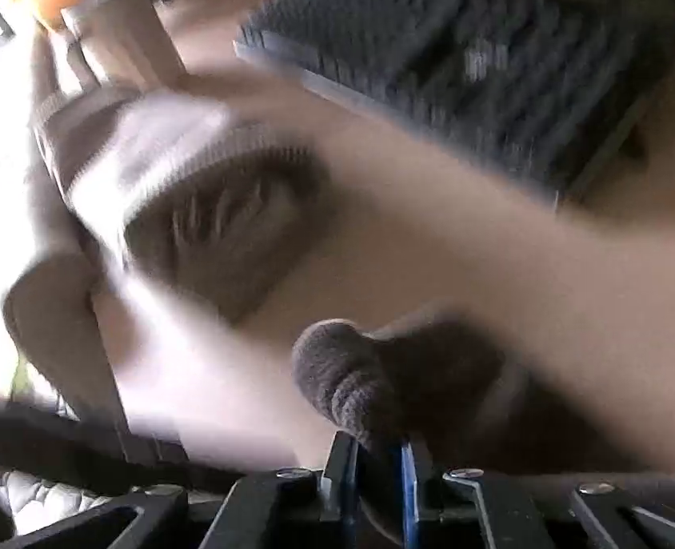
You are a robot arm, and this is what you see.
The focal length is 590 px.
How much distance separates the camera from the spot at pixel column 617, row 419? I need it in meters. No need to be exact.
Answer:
0.22m
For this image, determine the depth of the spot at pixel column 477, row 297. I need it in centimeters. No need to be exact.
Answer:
29cm
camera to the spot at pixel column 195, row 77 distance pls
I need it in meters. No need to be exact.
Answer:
0.62m
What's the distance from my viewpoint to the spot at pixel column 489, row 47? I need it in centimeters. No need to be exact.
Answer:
35cm
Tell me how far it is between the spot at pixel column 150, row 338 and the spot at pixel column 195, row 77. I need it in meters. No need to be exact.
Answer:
0.36m
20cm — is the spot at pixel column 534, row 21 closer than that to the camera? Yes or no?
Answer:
no
